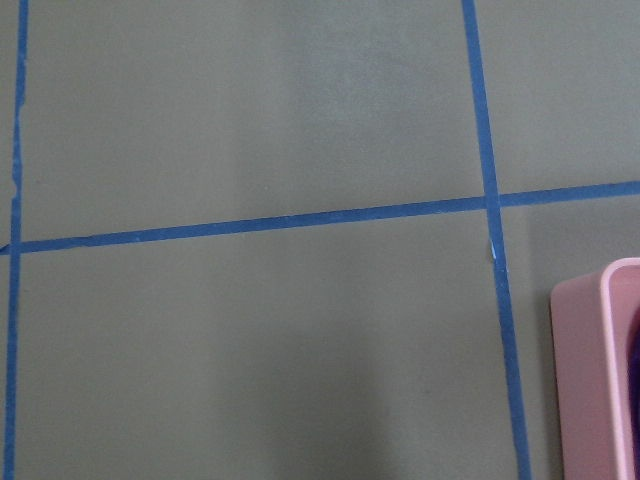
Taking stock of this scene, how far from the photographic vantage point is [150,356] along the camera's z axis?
376 mm

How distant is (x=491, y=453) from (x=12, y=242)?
42.8 cm

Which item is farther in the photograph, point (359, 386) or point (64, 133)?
point (64, 133)

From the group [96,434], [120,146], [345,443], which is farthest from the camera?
[120,146]

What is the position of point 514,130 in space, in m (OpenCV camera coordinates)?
(0.151, -0.085, 0.362)

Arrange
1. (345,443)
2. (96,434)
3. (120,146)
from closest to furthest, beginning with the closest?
(345,443)
(96,434)
(120,146)

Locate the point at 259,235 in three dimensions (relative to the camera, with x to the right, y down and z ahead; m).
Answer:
(-0.050, -0.002, 0.377)

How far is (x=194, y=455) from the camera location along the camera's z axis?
1.187ft

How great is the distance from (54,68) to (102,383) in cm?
28.4

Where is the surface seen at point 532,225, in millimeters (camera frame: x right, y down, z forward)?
(161, -10, 352)

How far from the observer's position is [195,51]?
40.4cm

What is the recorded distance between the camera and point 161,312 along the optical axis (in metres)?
0.379

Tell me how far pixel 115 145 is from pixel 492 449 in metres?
0.390

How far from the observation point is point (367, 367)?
354 mm

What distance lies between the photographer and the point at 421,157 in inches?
14.52

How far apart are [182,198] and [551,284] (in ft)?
0.984

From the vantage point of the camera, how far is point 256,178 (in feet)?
1.258

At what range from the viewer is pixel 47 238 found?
1.311 feet

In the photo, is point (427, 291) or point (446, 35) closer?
point (427, 291)

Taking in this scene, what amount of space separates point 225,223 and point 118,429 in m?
0.187

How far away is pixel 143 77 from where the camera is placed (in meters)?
0.407

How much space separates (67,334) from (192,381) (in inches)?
4.57

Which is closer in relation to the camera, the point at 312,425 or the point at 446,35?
the point at 312,425
